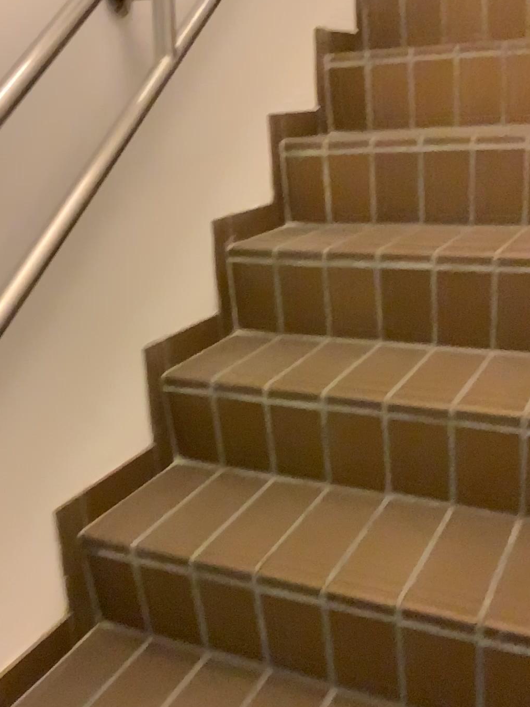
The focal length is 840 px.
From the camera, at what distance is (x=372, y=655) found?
1.16m

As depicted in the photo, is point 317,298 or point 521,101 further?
point 521,101

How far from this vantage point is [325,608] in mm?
1161

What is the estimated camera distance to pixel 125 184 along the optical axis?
1393 mm

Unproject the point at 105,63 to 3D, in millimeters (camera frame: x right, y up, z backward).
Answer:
(-248, 452, -1322)

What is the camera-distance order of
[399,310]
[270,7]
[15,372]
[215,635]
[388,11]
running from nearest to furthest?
[15,372], [215,635], [399,310], [270,7], [388,11]

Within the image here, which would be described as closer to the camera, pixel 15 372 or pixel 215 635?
pixel 15 372

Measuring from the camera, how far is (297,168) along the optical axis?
190cm

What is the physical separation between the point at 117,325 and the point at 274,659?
0.59m

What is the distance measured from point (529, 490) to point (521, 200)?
2.16 ft

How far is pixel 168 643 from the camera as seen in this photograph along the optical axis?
1.33m

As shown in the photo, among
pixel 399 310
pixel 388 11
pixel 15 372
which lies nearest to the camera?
pixel 15 372

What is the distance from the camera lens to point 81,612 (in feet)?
4.51

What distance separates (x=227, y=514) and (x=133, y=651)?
0.26 metres

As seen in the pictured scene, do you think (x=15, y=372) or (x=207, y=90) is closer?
(x=15, y=372)

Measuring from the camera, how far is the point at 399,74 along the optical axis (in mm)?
2102

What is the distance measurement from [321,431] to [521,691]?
517 mm

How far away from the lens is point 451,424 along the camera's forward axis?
1302 mm

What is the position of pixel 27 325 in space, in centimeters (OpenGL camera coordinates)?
(-34, 4, -120)

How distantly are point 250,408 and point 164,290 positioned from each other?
10.7 inches

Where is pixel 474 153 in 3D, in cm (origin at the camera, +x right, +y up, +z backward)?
(43, 41, -173)

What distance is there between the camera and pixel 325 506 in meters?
1.39

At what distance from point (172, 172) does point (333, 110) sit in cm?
72
